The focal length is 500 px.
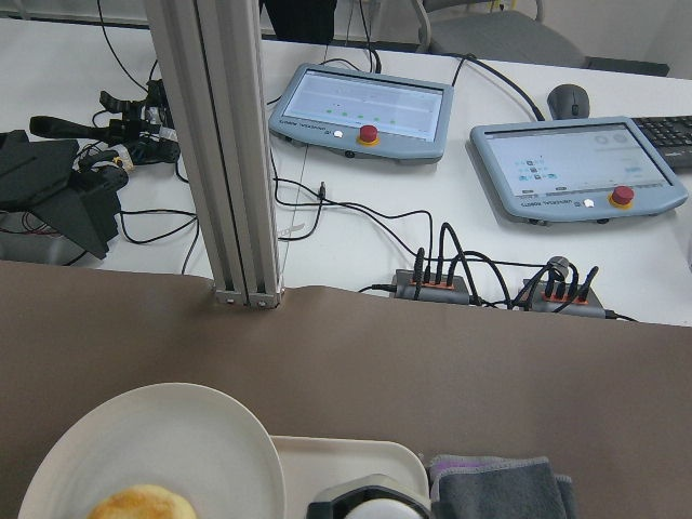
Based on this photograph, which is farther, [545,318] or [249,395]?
[545,318]

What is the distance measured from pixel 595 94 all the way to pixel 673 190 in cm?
30.2

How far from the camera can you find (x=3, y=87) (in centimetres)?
90.4

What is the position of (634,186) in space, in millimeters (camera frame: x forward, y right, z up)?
(780, 447, 118)

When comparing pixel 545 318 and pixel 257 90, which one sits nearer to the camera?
pixel 257 90

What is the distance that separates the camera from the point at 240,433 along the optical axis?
422mm

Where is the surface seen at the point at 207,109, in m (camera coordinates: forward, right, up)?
(0.347, -0.096, 0.105)

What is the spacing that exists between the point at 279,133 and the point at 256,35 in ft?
1.788

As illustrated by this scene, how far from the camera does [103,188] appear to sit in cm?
64.7

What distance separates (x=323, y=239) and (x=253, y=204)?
0.317 metres

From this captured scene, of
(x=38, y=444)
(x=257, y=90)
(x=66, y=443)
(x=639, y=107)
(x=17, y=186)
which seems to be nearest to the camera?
(x=257, y=90)

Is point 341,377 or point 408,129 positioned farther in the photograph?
point 408,129

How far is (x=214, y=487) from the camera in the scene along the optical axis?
409 millimetres

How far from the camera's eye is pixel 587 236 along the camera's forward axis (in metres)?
0.757

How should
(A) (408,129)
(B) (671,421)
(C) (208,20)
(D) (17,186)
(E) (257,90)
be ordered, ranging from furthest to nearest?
(A) (408,129), (D) (17,186), (B) (671,421), (E) (257,90), (C) (208,20)

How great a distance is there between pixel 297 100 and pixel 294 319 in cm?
49.5

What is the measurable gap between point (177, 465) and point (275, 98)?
688 mm

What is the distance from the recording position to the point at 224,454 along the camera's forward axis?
42.2 centimetres

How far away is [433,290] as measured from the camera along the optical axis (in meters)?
0.642

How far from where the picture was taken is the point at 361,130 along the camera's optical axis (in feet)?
2.642

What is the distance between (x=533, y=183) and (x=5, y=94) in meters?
0.921

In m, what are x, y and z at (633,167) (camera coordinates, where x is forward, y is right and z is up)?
(0.811, 0.463, 0.154)

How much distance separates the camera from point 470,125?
90.7 cm
